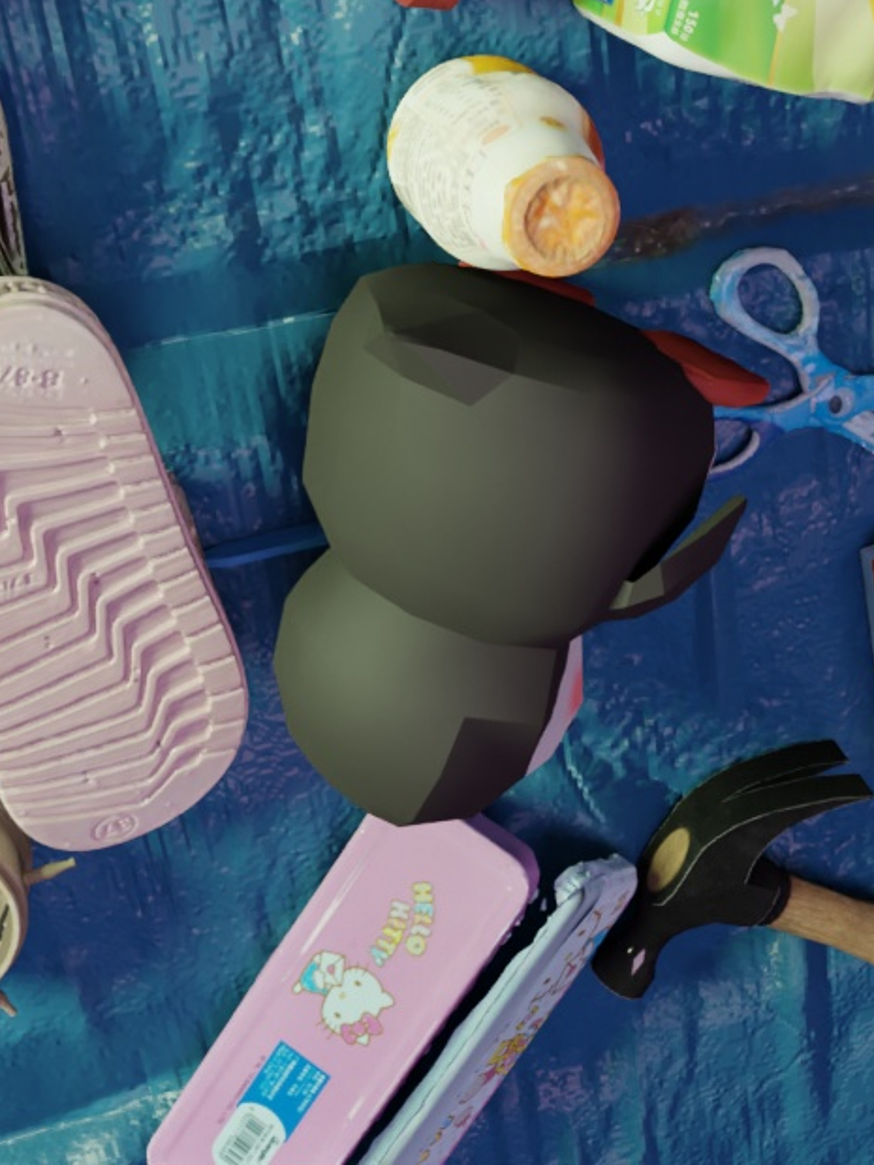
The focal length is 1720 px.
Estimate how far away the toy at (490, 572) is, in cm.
56.3
